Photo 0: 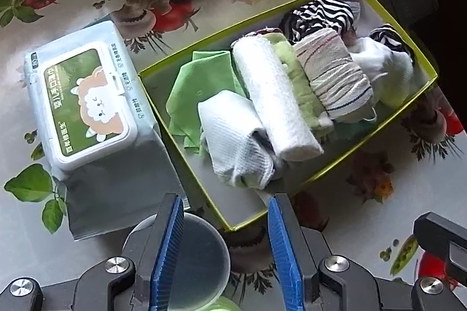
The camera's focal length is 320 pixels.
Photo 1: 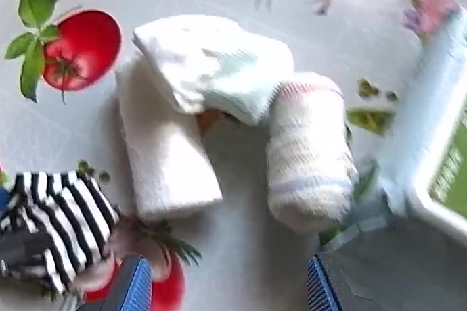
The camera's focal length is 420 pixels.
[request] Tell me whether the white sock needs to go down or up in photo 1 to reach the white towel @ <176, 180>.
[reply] down
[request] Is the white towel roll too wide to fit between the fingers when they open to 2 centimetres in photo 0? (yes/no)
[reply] yes
